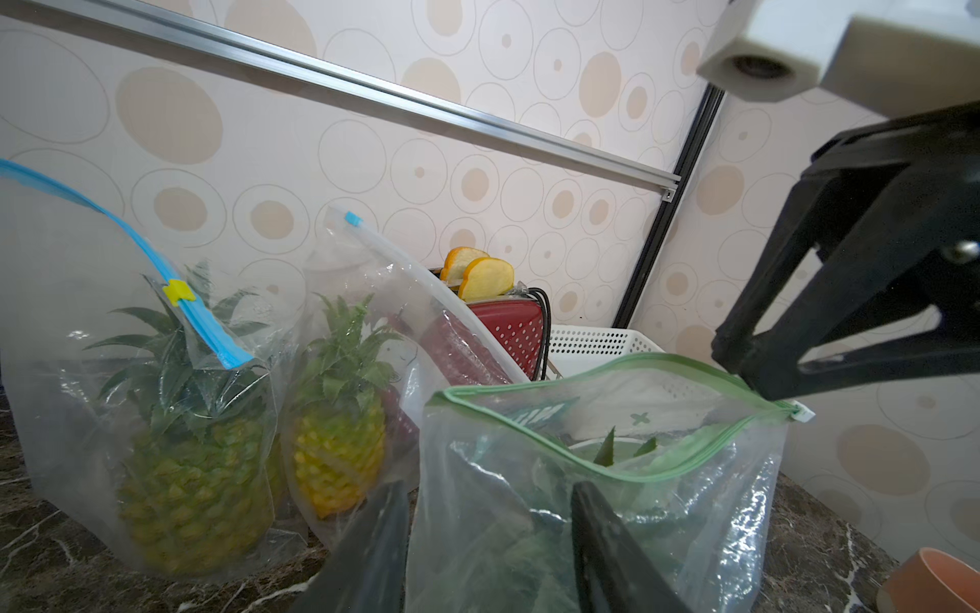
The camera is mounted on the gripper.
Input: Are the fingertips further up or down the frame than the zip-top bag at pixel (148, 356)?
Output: Down.
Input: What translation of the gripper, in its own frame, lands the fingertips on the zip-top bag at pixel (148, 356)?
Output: Left by 9 in; down by 2 in; forward by 5 in.
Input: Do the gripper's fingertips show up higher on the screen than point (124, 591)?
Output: Yes.
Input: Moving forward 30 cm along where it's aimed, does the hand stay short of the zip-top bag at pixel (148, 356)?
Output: No.
